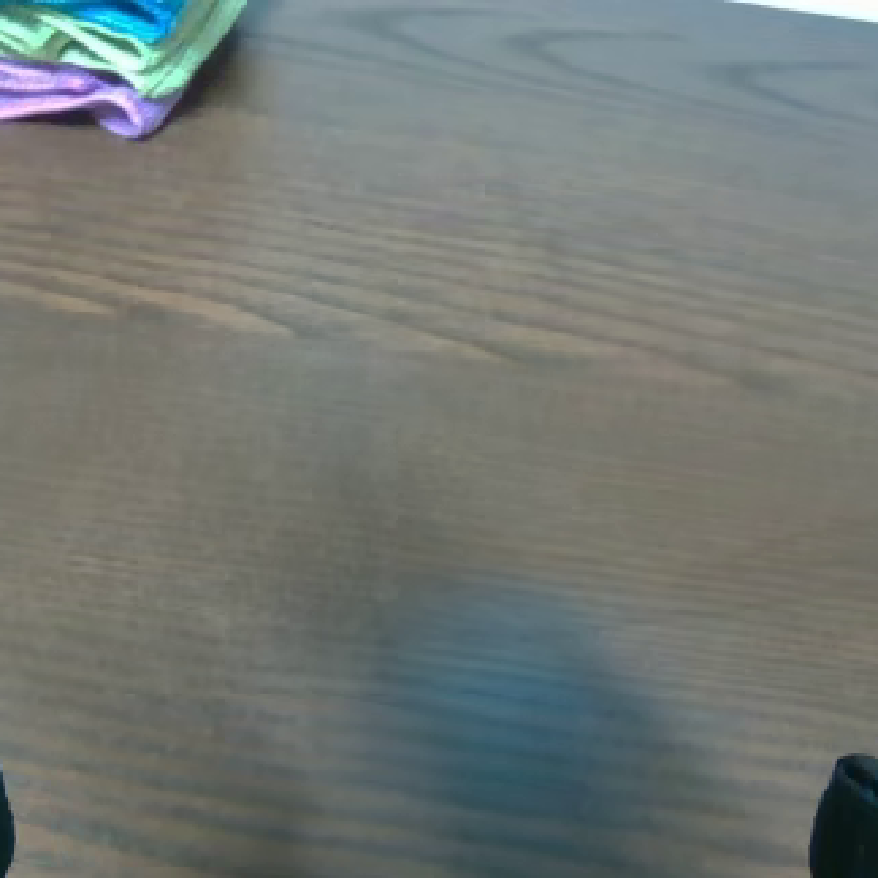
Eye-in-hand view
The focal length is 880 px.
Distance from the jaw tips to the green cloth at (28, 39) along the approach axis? 312 mm.
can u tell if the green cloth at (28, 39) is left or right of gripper Left.
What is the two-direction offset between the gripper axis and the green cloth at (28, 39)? Left 147 mm / up 80 mm.
